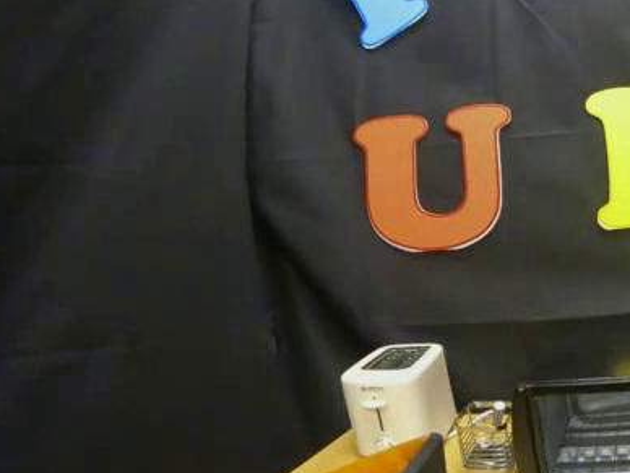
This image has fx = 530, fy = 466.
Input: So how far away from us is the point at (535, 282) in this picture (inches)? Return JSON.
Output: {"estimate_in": 33.1}
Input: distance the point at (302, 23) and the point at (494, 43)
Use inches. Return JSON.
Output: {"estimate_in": 17.4}
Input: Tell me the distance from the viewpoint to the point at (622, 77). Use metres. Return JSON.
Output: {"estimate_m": 0.773}
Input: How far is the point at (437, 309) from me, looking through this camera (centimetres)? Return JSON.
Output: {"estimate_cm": 93.6}
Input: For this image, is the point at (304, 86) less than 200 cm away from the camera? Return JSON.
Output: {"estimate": true}
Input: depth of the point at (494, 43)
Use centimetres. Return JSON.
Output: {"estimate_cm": 90.0}
